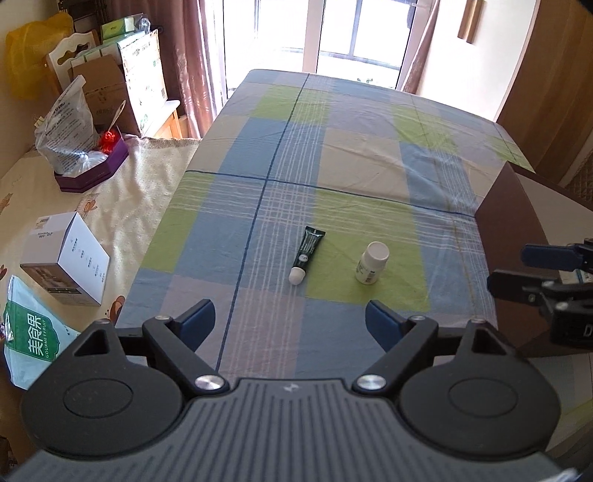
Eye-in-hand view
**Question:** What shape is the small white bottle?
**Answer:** It is roughly a short, upright cylinder.

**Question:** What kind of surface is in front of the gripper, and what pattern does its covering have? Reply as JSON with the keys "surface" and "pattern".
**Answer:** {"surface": "table covered with a cloth", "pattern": "checked"}

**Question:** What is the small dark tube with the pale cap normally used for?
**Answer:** It is normally used to hold and squeeze out a cream, gel or similar product.

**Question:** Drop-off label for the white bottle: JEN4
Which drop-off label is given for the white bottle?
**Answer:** JEN4

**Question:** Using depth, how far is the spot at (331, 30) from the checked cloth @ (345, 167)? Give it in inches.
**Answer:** 59.5

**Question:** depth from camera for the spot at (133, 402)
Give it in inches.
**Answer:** 1.9

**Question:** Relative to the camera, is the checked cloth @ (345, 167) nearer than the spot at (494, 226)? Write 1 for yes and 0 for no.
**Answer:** 0

